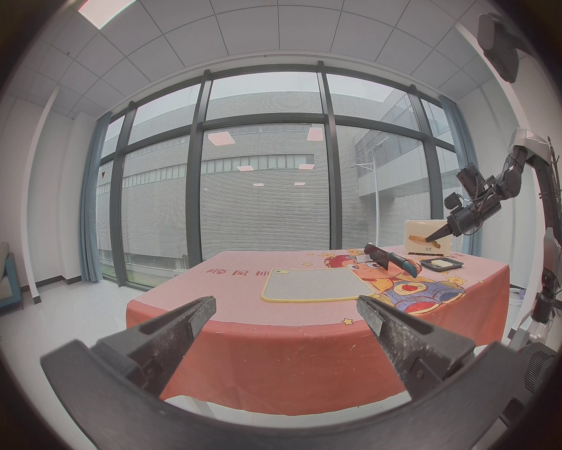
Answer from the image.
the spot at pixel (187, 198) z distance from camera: 1.42m
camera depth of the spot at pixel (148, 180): 1.53m
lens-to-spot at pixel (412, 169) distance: 1.44m
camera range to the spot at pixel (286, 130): 1.49m
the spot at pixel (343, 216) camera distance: 1.49m
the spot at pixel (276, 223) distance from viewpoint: 1.56m
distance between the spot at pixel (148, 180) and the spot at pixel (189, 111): 1.00m
